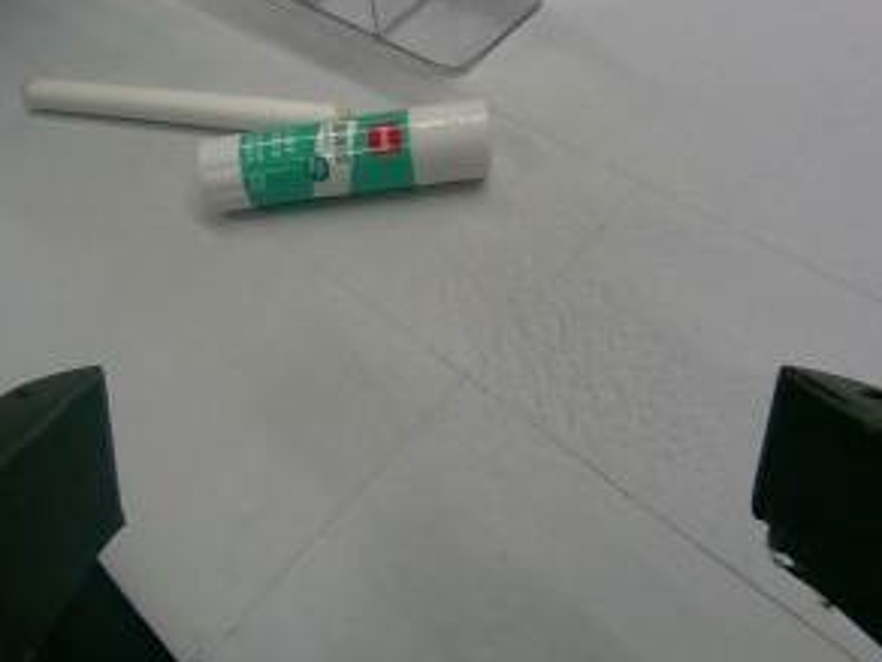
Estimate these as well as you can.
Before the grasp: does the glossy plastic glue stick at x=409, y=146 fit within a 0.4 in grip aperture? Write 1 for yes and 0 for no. 0
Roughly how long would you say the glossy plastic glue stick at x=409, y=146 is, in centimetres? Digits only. 9.4
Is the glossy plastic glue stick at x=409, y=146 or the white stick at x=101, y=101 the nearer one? glossy plastic glue stick
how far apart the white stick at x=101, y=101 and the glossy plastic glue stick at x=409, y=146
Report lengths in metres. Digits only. 0.139
